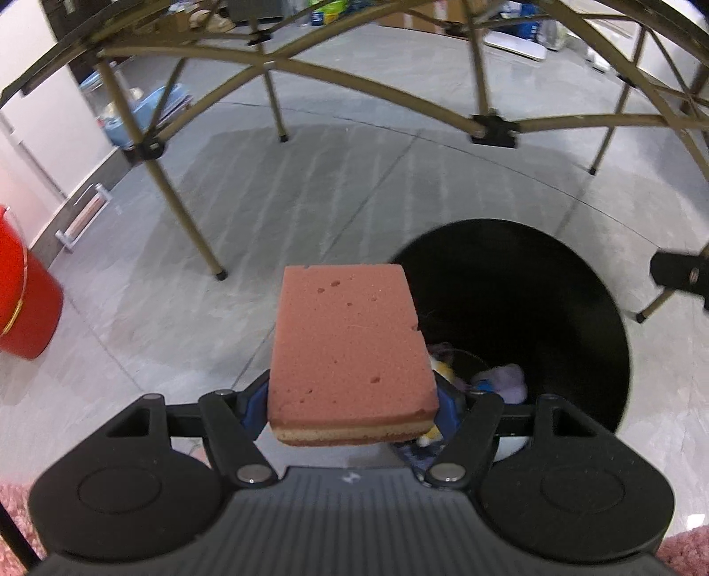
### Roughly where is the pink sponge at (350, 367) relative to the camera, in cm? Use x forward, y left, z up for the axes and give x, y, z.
(13.1, 0.1, -2.8)

